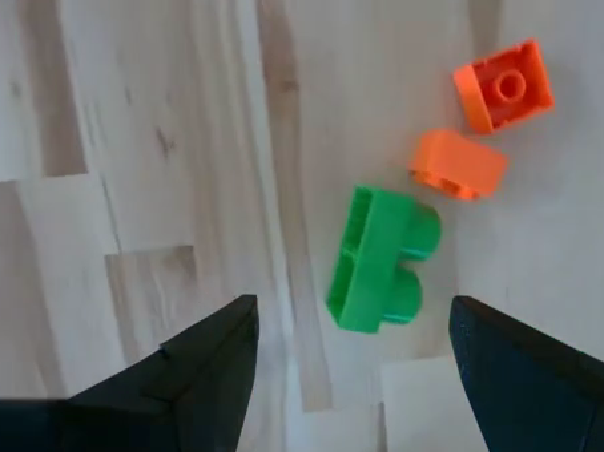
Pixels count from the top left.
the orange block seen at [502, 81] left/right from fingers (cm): right: 7
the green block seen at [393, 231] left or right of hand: right
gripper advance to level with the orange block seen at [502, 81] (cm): 11
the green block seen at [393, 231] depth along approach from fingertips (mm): 81
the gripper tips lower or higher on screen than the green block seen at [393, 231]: lower
